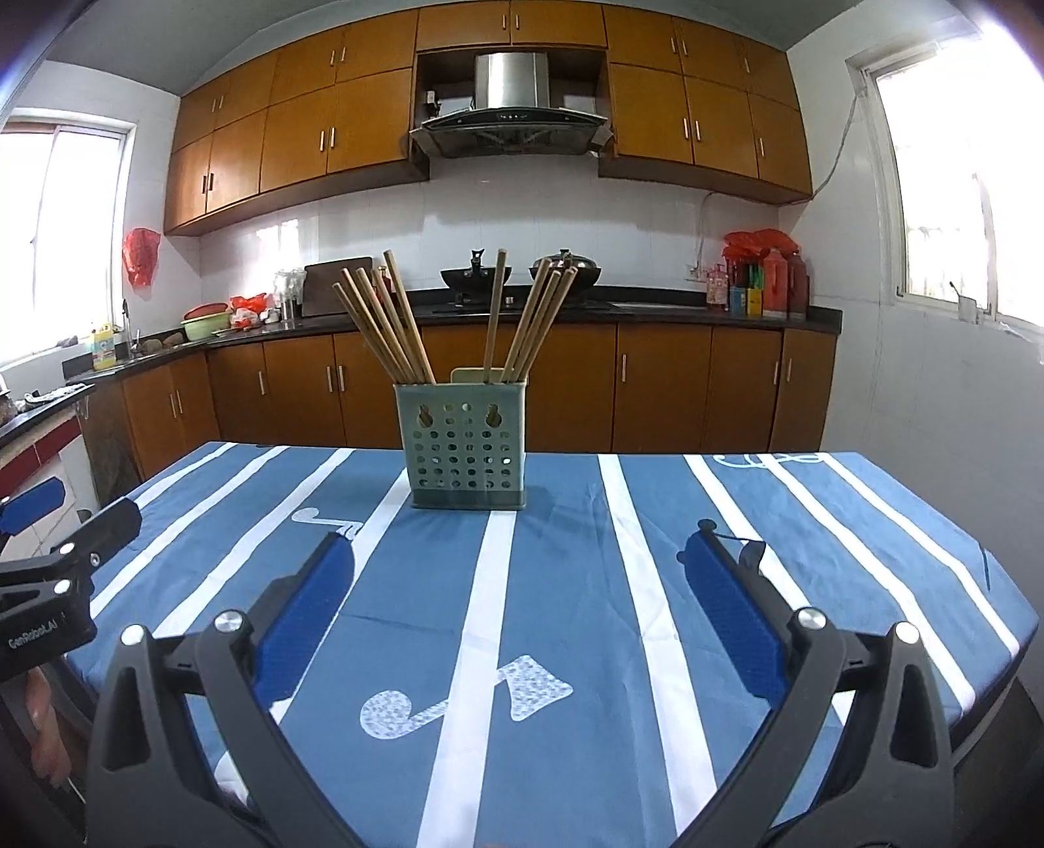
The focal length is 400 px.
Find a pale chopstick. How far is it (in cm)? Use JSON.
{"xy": [530, 304], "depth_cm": 32.9}
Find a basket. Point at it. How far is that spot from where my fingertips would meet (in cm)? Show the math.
Where the fingertips would meet: at (523, 535), depth ≈ 12.9 cm
Basket: at (462, 428), depth ≈ 39.6 cm
Ahead = object depth − fingertip depth = 39.6 − 12.9 = 26.7 cm
Right of the fingertips ≈ -5.9 cm
Down from the fingertips ≈ -3.4 cm
Distance = √(ahead² + right² + down²) = √(26.7² + (-5.9)² + (-3.4)²) = 27.6 cm
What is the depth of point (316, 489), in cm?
46.2
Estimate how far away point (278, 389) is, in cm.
152.7
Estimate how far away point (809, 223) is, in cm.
150.2
